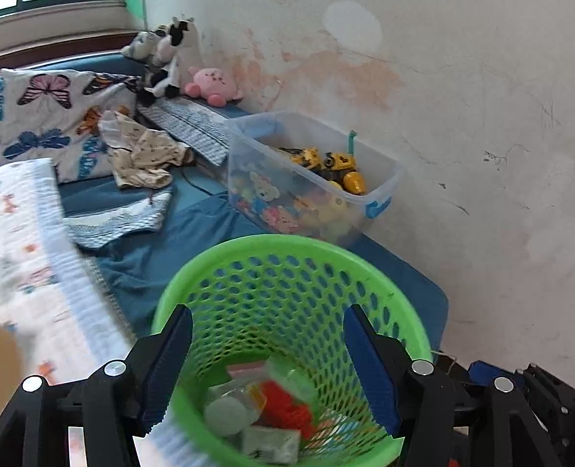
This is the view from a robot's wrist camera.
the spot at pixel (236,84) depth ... 1045 mm
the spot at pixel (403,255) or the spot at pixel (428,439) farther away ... the spot at pixel (403,255)
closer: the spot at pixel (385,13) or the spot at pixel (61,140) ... the spot at pixel (385,13)
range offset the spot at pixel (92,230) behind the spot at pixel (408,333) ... 366 mm
